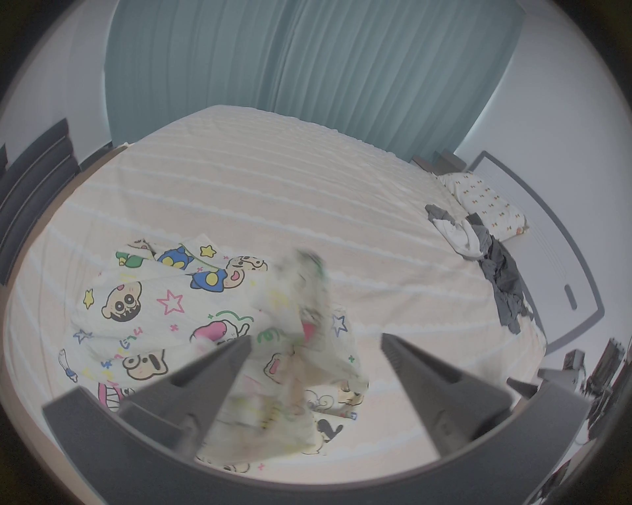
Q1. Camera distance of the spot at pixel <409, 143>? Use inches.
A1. About 49.3 in from the camera.

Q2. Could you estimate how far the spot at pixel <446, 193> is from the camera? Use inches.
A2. Looks like 35.0 in.

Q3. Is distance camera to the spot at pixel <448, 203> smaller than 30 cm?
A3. nope

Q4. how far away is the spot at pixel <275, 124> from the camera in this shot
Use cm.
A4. It's roughly 68.9 cm from the lens.

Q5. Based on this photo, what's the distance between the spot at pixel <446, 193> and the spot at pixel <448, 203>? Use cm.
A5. 18.7 cm

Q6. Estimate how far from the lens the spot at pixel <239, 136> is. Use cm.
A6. The depth is 48.7 cm.

